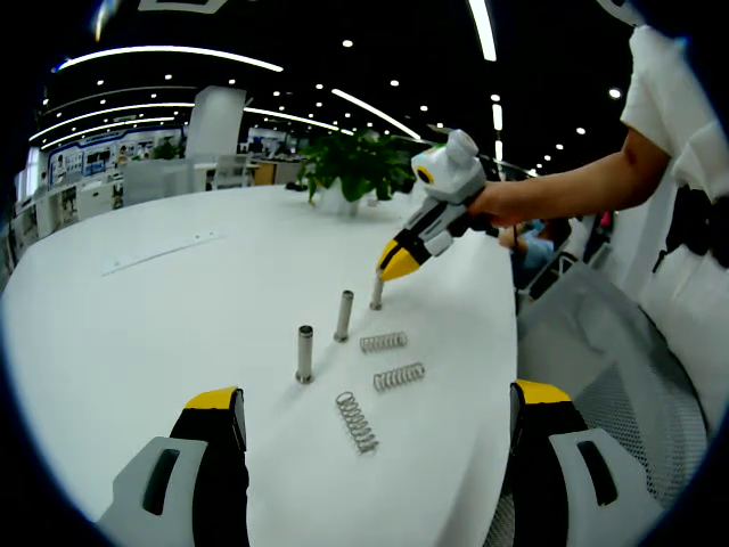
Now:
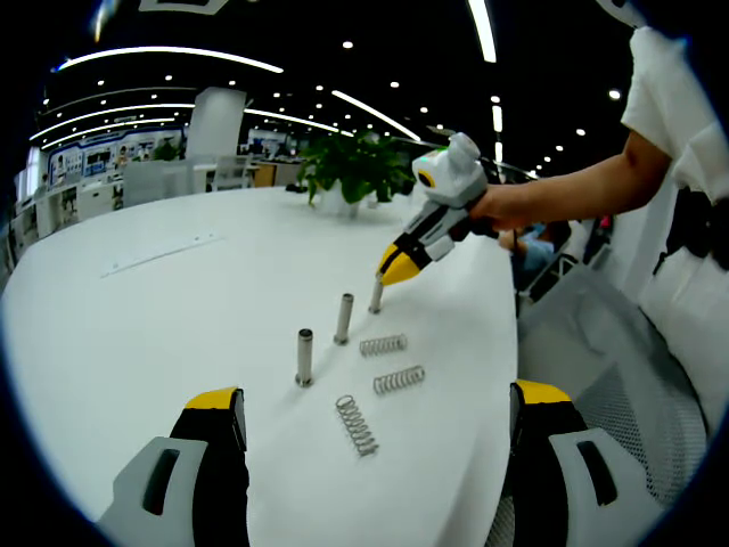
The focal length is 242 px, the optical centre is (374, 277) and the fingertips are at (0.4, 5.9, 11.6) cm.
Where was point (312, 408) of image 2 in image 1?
[312, 405]
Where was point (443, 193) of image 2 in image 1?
[442, 189]
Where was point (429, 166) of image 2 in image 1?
[428, 163]
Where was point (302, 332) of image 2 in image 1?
[302, 328]
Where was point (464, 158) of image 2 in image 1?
[462, 156]
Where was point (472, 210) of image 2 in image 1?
[470, 206]
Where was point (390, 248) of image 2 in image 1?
[390, 244]
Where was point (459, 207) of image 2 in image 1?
[458, 204]
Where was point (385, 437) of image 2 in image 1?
[385, 434]
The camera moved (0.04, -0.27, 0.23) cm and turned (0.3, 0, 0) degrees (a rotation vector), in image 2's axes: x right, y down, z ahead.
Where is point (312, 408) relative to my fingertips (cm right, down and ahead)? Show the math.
Same point in image 1: (312, 405)
Lens distortion: too large to triangulate
Depth ~ 17.7 cm
Right of the camera ~ -5.2 cm
Down from the camera ~ 11.0 cm
From the fingertips = (right, down, depth) - fingertips = (-5.2, 11.0, 17.7) - (0.4, 5.9, 11.6) = (-5.6, 5.1, 6.1) cm
Between the fingers? no
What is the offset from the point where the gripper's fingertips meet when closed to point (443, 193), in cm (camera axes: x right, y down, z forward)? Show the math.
Same point in image 1: (442, 189)
Lens distortion: small
Corrected for the turn = (442, 189) rotated by (-0.3, 0, 0) degrees = (442, 190)
Parallax in y = 190 - 193 = -3 px, too small to triangulate
Depth ~ 26.5 cm
Right of the camera ~ 8.2 cm
Down from the camera ~ -10.0 cm
From the fingertips = (right, down, depth) - fingertips = (8.2, -10.0, 26.5) - (0.4, 5.9, 11.6) = (7.8, -15.9, 14.9) cm
Between the fingers? no
